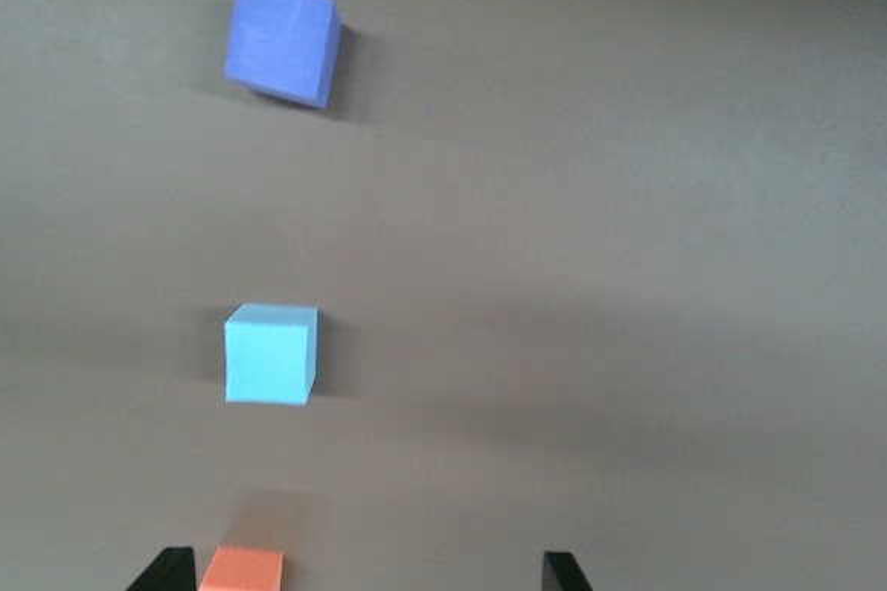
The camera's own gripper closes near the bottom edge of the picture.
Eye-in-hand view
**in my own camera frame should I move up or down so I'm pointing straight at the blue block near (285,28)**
up

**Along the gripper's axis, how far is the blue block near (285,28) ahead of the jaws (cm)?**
23.4 cm

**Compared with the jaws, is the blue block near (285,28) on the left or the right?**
left

